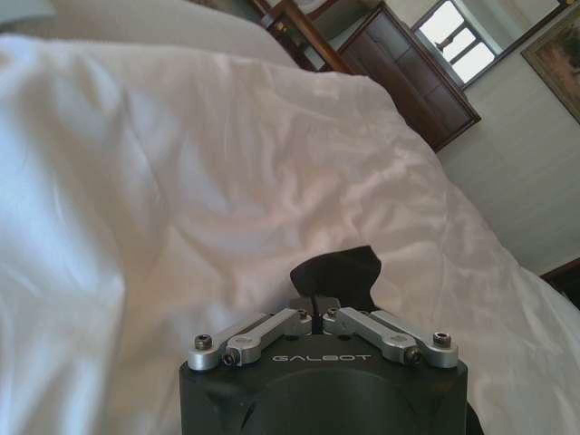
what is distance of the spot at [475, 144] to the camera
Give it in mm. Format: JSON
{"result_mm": 3059}
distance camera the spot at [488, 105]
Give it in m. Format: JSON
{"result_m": 2.931}
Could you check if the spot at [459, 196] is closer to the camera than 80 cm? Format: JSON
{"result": false}
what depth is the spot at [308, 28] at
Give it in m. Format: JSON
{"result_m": 1.479}
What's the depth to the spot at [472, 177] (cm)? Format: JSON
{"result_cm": 315.0}
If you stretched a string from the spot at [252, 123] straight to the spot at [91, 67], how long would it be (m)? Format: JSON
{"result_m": 0.183}
